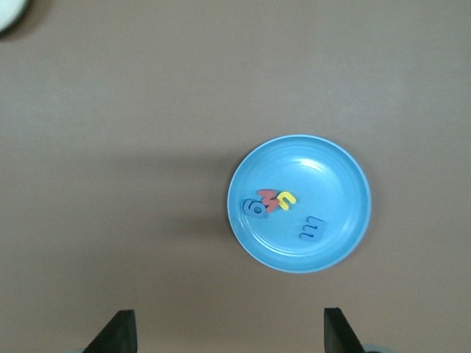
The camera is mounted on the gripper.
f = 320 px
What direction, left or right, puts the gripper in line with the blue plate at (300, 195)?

Right

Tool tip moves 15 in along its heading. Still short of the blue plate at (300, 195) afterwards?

No

